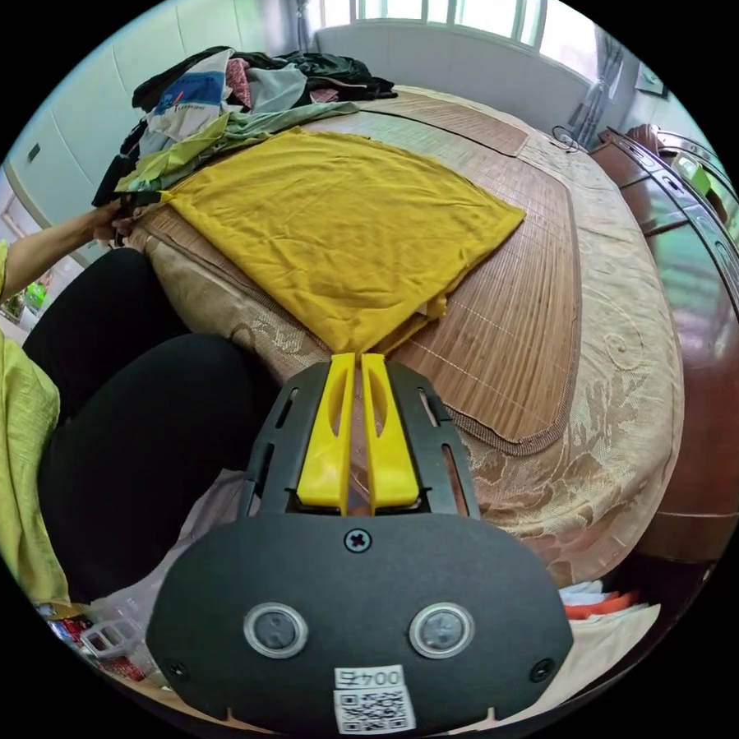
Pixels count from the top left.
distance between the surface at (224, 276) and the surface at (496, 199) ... 505 mm
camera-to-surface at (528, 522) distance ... 184 mm
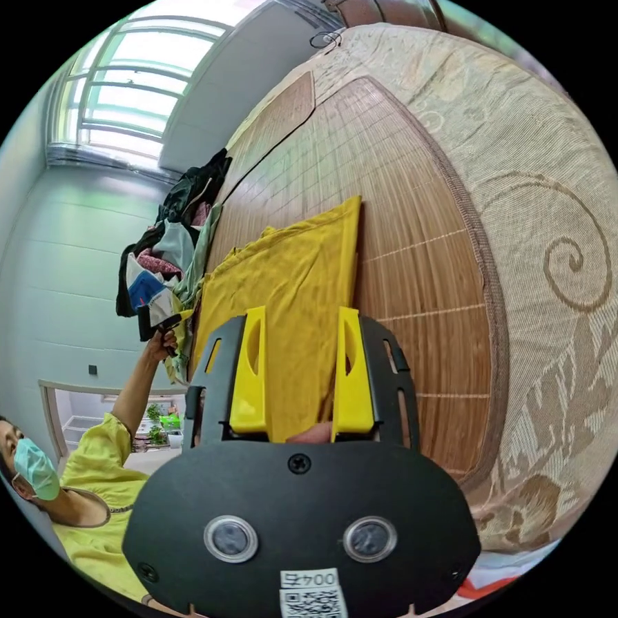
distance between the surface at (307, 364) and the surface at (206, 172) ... 1239 mm
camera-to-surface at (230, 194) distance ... 715 mm
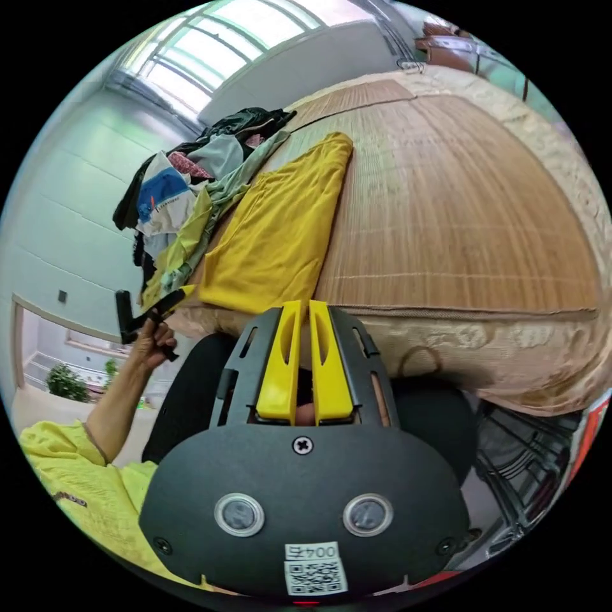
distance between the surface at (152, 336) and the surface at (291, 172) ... 516 mm
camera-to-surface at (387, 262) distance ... 212 mm
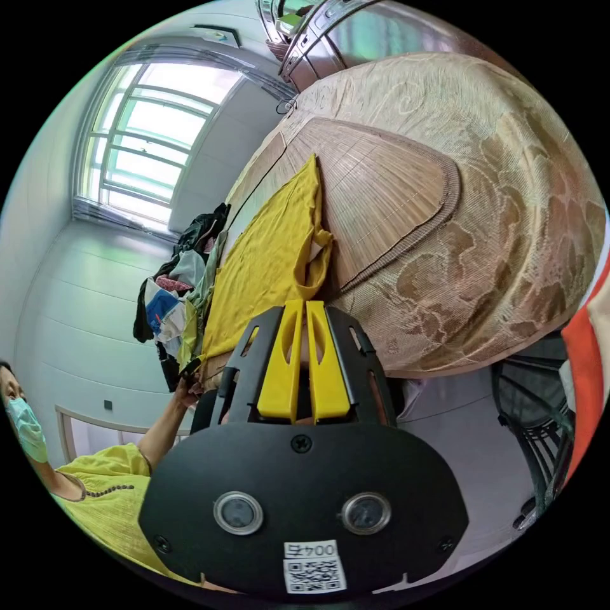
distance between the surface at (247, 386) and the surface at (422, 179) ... 252 mm
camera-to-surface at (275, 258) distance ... 361 mm
